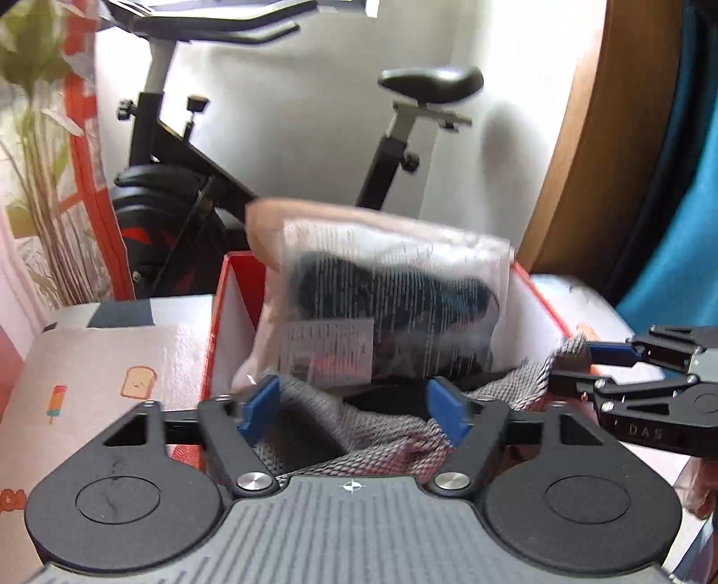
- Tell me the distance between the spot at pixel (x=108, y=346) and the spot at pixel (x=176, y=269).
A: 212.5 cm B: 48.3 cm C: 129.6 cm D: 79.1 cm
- B
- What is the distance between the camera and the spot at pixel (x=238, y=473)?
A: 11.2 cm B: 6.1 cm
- B
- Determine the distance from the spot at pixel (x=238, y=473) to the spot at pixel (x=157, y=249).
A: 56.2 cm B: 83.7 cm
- B
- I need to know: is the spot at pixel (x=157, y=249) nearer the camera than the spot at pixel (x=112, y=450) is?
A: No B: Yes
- A
